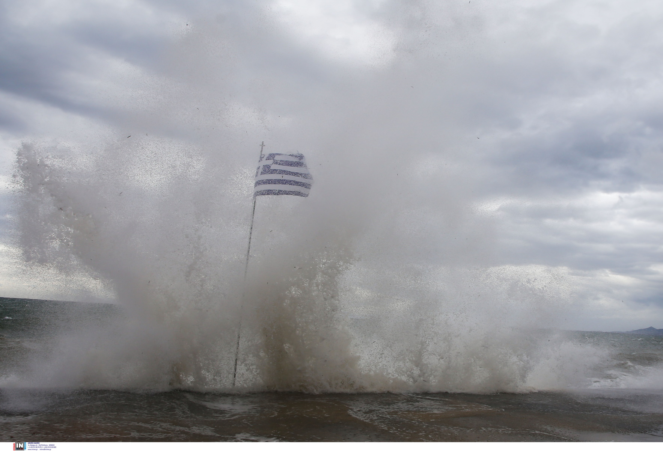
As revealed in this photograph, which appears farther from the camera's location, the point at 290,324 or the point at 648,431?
the point at 290,324

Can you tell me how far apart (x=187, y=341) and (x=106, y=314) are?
224 centimetres

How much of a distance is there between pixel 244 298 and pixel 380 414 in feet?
15.5

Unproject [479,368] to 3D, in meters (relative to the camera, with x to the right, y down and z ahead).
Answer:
(4.47, 4.33, 12.30)

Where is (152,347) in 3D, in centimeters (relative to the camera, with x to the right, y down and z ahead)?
(-451, 309, 1027)

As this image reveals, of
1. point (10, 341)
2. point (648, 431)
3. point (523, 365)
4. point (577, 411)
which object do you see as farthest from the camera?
point (10, 341)

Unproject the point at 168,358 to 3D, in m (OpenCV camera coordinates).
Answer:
(-4.09, 3.35, 10.23)

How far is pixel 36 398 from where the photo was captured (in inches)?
327

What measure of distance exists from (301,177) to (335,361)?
500cm

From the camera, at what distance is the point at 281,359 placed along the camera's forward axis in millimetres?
10633

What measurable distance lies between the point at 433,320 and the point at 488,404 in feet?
9.77

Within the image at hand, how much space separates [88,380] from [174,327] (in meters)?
2.19

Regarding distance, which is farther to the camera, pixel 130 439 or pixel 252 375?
pixel 252 375

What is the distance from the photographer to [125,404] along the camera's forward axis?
26.6 ft

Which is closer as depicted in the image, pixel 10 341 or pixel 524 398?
pixel 524 398

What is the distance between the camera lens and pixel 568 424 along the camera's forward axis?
817 centimetres

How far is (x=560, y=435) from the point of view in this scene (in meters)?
7.34

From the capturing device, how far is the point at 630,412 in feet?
31.7

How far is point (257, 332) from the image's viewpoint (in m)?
10.9

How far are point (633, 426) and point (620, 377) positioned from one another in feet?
30.3

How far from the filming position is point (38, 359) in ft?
34.6

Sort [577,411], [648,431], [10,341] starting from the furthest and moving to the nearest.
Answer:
[10,341] > [577,411] > [648,431]

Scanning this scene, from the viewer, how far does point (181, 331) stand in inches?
414
